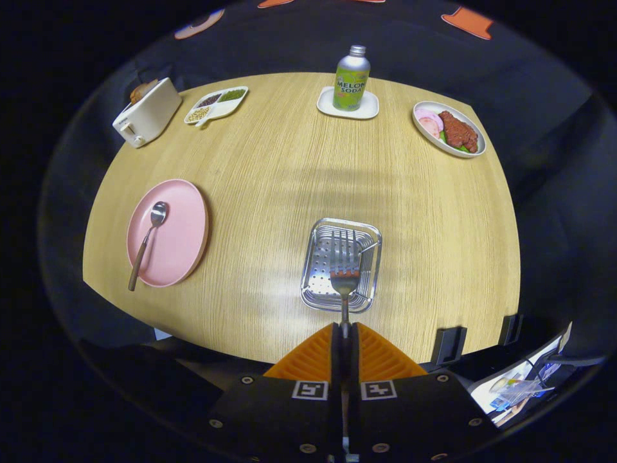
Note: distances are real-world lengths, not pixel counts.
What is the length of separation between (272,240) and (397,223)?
0.642ft

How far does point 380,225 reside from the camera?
0.31 m

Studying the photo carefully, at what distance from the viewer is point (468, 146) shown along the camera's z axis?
0.33 m

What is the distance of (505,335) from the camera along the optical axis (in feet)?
0.70

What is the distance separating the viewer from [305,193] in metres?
0.33

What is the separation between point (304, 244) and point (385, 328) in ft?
0.62

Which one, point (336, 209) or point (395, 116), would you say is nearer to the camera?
point (336, 209)

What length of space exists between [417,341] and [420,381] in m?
0.27

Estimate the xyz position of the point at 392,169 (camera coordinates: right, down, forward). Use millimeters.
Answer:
(144, -129, 337)

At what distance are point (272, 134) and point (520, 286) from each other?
2.152 ft

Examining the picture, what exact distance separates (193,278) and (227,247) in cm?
9.0

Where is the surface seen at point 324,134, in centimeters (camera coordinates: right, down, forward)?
(2.4, -21.6, 36.9)

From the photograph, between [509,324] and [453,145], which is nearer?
[509,324]

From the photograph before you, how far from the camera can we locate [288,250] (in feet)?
1.01

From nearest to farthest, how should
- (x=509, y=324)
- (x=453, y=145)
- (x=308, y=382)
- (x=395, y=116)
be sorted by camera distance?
(x=308, y=382) → (x=509, y=324) → (x=453, y=145) → (x=395, y=116)

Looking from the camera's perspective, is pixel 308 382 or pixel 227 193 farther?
pixel 227 193

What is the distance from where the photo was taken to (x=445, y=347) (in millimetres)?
226

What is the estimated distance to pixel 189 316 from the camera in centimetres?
29.2

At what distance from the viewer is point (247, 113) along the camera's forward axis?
40.7cm

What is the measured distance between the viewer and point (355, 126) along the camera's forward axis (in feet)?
1.23

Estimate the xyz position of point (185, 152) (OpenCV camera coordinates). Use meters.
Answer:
(-0.287, -0.201, 0.383)

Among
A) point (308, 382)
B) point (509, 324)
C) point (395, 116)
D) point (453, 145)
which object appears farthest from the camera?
point (395, 116)

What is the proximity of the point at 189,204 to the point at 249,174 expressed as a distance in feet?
0.41
